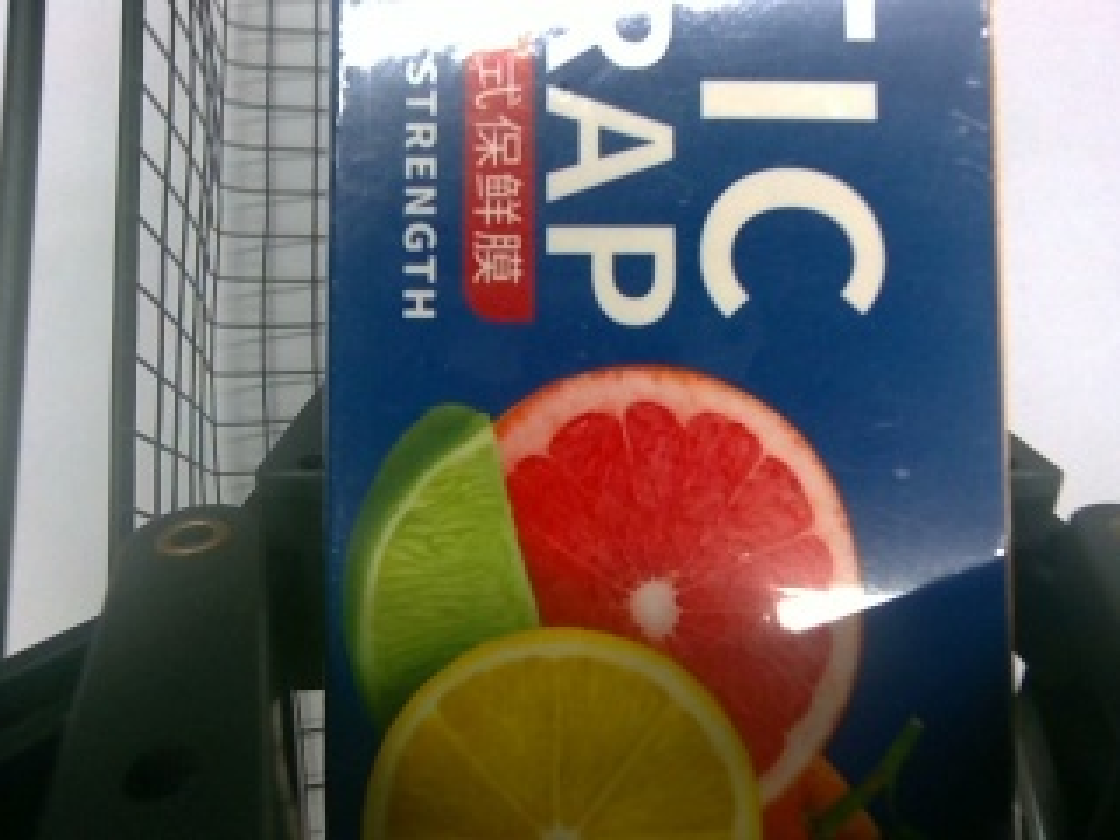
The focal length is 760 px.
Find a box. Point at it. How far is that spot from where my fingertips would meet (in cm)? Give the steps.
Where the fingertips would meet: at (604, 387), depth ≈ 10.8 cm
Box: at (666, 404), depth ≈ 6.9 cm
Ahead = object depth - fingertip depth = 6.9 - 10.8 = -3.9 cm
Right of the fingertips ≈ 0.4 cm
Down from the fingertips ≈ 0.3 cm
Total distance = sqrt(ahead^2 + right^2 + down^2) = sqrt((-3.9)^2 + 0.4^2 + 0.3^2) = 3.9 cm
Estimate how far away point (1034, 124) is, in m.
0.251
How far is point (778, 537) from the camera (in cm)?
6.8
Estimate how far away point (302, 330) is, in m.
0.205
